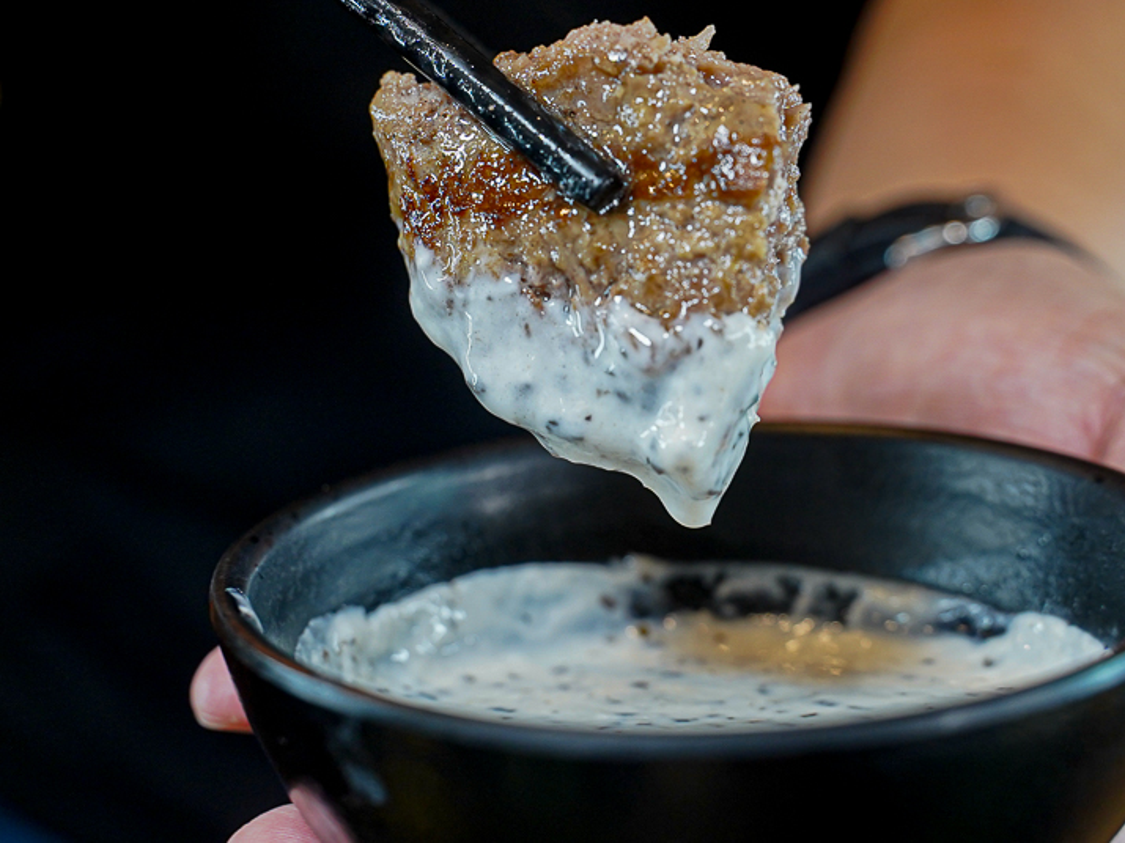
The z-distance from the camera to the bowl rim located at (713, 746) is 19 centimetres.
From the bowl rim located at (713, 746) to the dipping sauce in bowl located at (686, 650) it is 8 centimetres.
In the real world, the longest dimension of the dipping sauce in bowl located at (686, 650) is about 11 centimetres.
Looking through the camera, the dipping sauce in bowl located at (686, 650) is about 27 centimetres away.
